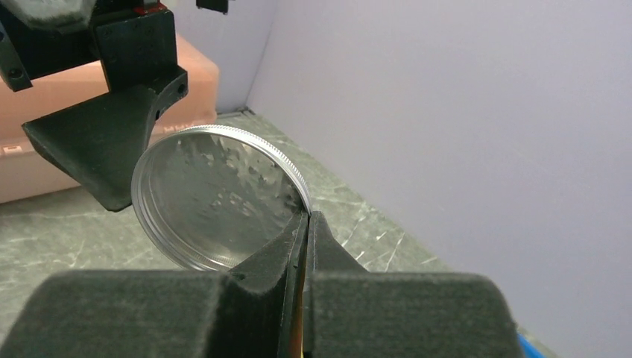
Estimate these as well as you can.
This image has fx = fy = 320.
Check which of the point at (500, 199) and the point at (148, 71) is farther from the camera.
point at (500, 199)
From this vantage point, how far off is the point at (83, 300)? Report lengths in millimeters. Just the number.
32
please estimate depth for the point at (273, 171)
Report lengths in millimeters. Just the number.
139
